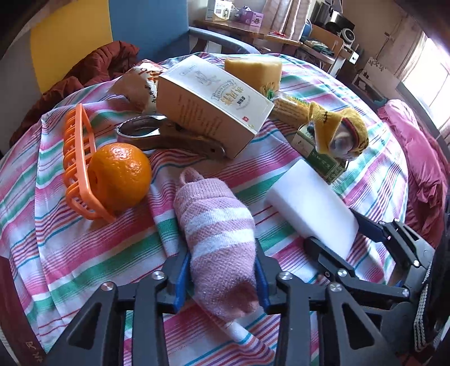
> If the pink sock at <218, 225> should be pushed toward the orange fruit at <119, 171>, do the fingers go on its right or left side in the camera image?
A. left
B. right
B
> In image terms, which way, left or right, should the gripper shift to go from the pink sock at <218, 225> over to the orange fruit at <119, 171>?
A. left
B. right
A
